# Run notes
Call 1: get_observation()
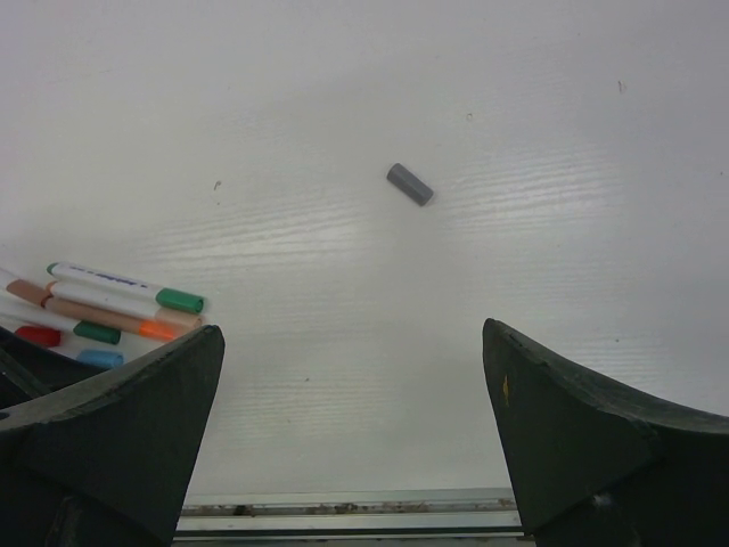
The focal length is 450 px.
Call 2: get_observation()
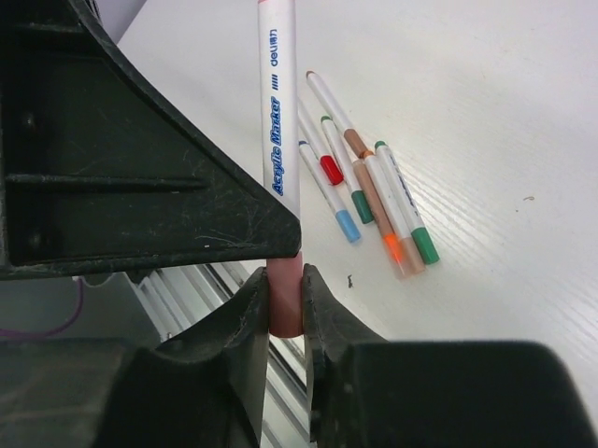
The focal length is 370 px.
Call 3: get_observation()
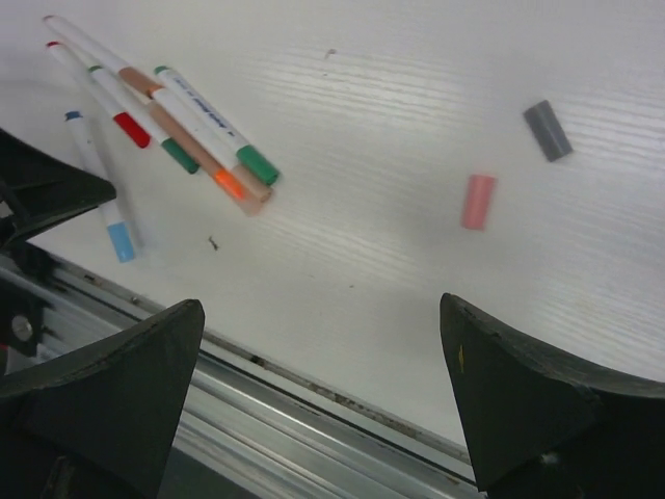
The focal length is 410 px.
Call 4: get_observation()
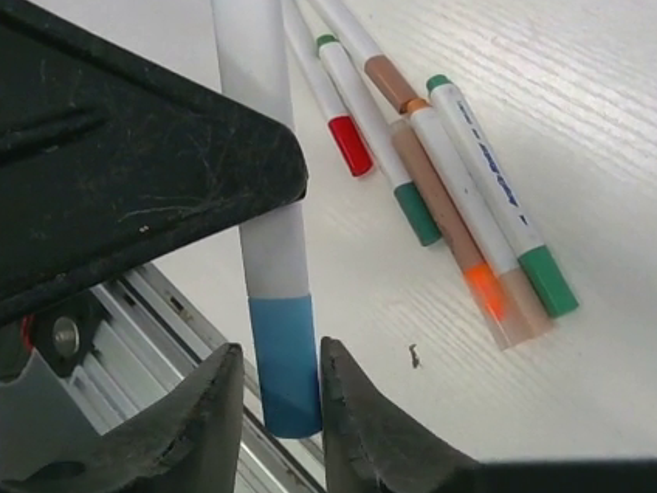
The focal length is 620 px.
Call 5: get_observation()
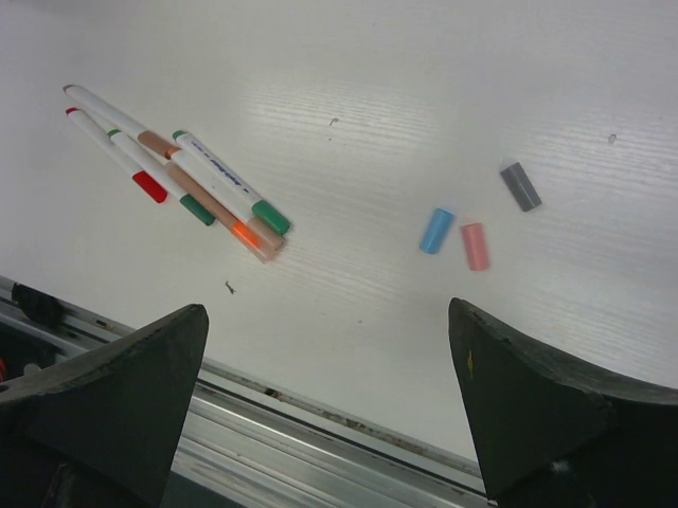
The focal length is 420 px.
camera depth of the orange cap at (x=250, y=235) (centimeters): 33
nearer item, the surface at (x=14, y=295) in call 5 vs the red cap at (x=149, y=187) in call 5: red cap at (x=149, y=187) in call 5
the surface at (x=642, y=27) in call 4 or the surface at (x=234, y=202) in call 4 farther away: surface at (x=642, y=27) in call 4
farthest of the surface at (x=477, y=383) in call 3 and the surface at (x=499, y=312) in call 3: surface at (x=499, y=312) in call 3
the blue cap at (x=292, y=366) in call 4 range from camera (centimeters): 12
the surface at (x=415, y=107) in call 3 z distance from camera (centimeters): 24
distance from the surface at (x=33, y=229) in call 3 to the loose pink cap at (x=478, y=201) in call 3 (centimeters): 27
